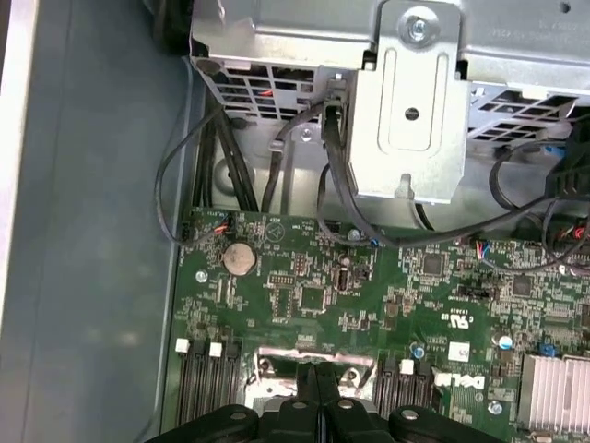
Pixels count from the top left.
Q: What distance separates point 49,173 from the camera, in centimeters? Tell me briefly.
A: Roughly 10.4 cm from the viewpoint.
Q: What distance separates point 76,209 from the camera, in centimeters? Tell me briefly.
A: Roughly 12.6 cm from the viewpoint.
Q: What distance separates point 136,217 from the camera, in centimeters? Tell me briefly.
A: Roughly 17.6 cm from the viewpoint.
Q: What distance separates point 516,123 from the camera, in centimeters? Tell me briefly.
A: Roughly 20.0 cm from the viewpoint.
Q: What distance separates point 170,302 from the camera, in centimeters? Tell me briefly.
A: Roughly 23.2 cm from the viewpoint.
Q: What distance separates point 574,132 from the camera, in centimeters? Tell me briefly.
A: Roughly 18.4 cm from the viewpoint.
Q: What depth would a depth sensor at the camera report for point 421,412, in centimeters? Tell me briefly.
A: About 10.2 cm from the camera.
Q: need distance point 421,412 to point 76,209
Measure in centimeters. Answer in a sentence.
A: I get 12.8 cm.
